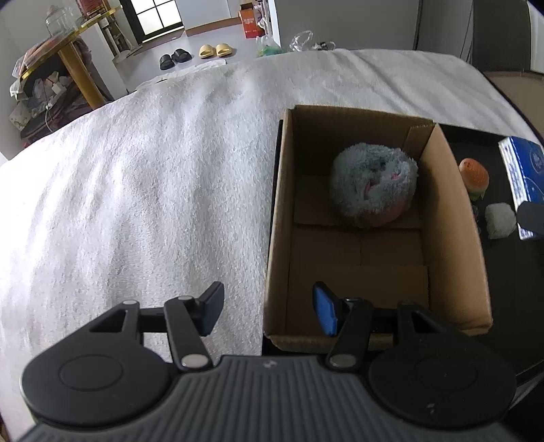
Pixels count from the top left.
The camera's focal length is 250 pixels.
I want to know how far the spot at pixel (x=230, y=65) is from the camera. The spot at pixel (x=230, y=65) lies at roughly 45.7 centimetres from the camera.
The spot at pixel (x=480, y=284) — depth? From the lens, the spot at pixel (x=480, y=284) is about 11.6 centimetres away.
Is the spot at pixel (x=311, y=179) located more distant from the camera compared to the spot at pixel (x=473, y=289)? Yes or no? yes
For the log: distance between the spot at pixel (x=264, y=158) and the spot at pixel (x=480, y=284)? The real-world distance between the spot at pixel (x=264, y=158) and the spot at pixel (x=480, y=284) is approximately 26.2 centimetres.
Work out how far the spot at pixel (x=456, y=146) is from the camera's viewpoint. The picture puts the spot at pixel (x=456, y=146) at a depth of 26.5 centimetres.
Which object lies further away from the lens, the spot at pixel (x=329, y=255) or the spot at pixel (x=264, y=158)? Given the spot at pixel (x=329, y=255) and the spot at pixel (x=264, y=158), the farther one from the lens is the spot at pixel (x=264, y=158).
